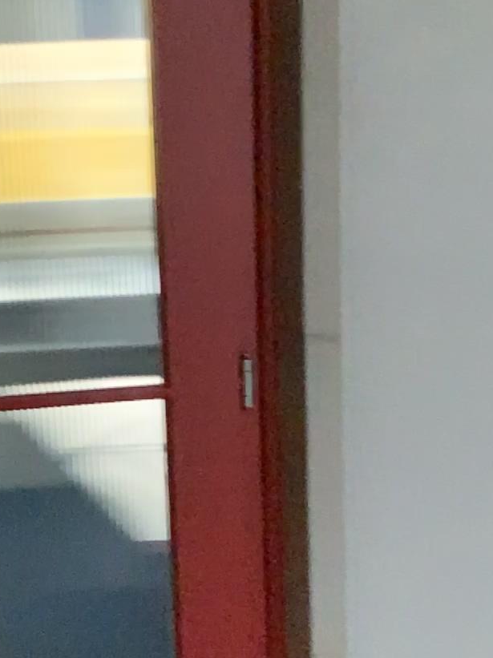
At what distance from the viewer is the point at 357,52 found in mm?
2210

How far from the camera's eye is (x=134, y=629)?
2.33m

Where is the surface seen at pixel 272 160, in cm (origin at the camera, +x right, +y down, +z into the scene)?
(4, -29, 221)

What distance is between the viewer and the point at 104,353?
2.25 meters

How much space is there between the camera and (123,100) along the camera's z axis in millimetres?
2189

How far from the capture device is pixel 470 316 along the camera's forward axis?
234 cm

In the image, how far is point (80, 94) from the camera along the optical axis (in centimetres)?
218

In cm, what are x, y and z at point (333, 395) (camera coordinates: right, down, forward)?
(15, 12, 228)

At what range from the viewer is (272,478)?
2.34 metres

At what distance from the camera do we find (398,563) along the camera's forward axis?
2.39m

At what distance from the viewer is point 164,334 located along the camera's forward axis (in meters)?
2.27

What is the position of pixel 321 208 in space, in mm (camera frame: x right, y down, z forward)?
(125, -204, 2202)
